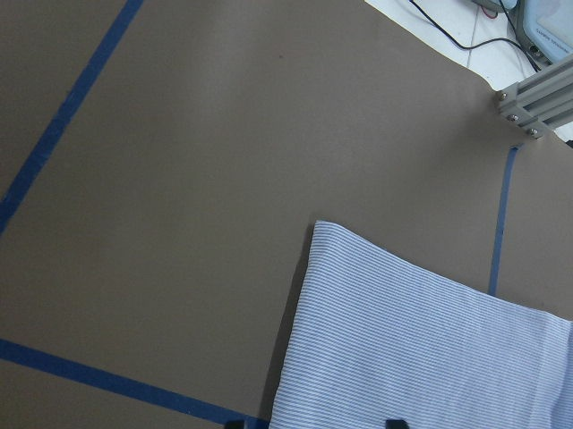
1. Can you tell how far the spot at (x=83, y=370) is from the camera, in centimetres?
Looks like 24.9 centimetres.
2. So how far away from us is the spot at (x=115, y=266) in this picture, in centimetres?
Its depth is about 26.9 centimetres.
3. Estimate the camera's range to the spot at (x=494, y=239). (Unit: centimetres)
It's roughly 42.2 centimetres from the lens.
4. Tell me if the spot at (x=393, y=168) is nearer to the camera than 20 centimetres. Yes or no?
No
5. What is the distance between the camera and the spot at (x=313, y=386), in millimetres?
The depth is 298 millimetres.
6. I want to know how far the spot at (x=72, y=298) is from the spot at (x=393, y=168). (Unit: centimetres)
Around 28.2 centimetres.
